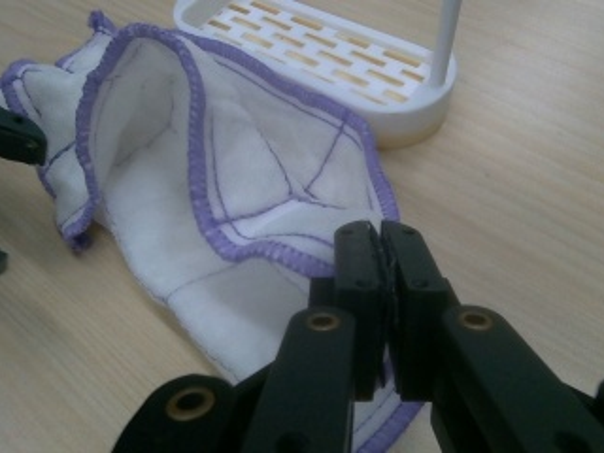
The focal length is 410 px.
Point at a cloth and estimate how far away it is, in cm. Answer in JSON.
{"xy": [212, 159], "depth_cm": 16.4}
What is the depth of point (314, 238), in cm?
13.9
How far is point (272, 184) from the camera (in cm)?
16.7
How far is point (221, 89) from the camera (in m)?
0.170
